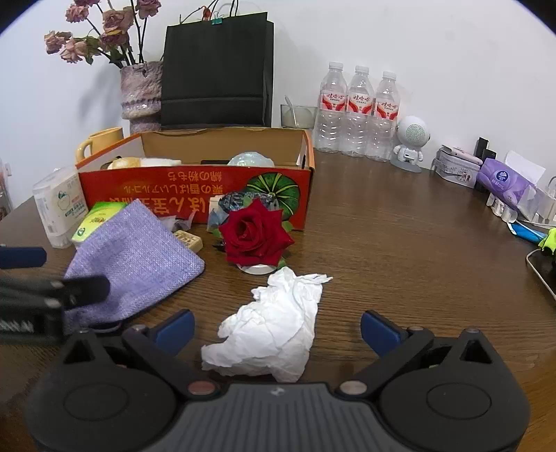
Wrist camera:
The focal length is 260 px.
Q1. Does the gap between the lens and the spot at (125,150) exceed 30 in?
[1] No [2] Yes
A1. [1]

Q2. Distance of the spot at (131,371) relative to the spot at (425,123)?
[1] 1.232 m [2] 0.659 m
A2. [2]

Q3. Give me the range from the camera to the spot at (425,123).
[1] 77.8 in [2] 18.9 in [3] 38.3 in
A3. [2]

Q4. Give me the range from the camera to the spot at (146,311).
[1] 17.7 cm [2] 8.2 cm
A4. [1]

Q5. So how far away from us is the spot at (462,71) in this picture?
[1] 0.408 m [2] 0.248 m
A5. [1]

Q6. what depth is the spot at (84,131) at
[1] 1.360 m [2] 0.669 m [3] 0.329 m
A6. [2]

